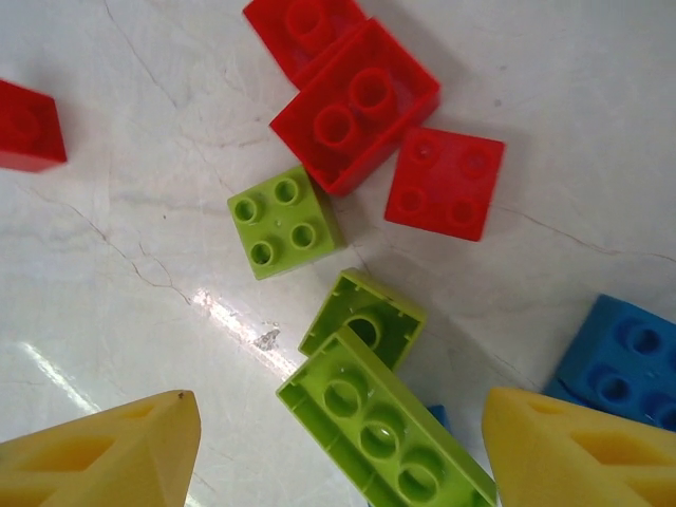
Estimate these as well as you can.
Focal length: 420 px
Q: For avoiding the square green brick at (285, 222), which lateral direction is correct for the gripper?
A: right
Q: Reply with right or left: which side of the square red brick at (444, 183) is the square green brick at (285, 222) on in the image?
A: left
Q: Relative position in the image: is the square red brick at (444, 183) right or left of the blue brick at (623, 364)?
A: left
Q: The long green brick at (386, 433): which way does the blue brick at (623, 364) have to move to get there, right or left?
A: left
Q: camera frame: the location of the long red brick at (354, 106) relative to the square green brick at (285, 222), as left/right, up/down, forward/back distances? (Unit: mm)
A: right 23 / up 37 / back 9
Q: To put the blue brick at (623, 364) where the tipped green brick at (364, 322) is, should it go right or left in the photo?
A: left
Q: Starting at the square red brick at (444, 183) in the picture, would you move down or up to reach the blue brick at (623, 364)?
A: down
Q: To reach the tipped green brick at (364, 322) in this image, which way should the long red brick at (354, 106) go vertically?
A: down
